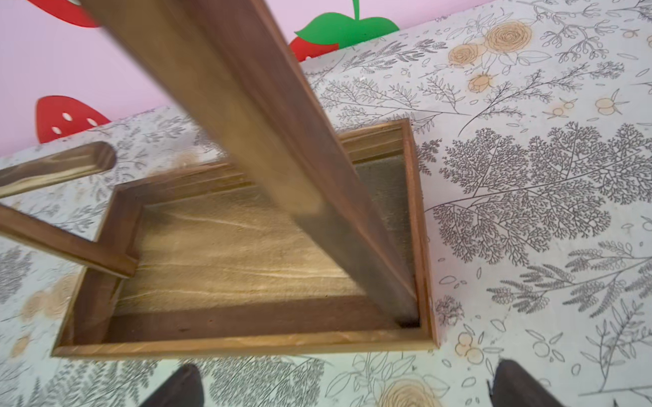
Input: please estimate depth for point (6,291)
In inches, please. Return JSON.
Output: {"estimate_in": 16.2}
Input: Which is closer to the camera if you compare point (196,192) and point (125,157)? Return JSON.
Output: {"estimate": "point (196,192)"}
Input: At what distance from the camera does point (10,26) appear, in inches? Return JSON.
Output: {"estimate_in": 16.3}
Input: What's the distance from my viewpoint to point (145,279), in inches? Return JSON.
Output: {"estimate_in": 13.2}
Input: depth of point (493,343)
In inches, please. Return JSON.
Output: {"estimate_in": 7.9}
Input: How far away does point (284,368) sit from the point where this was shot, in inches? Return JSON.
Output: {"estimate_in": 9.6}
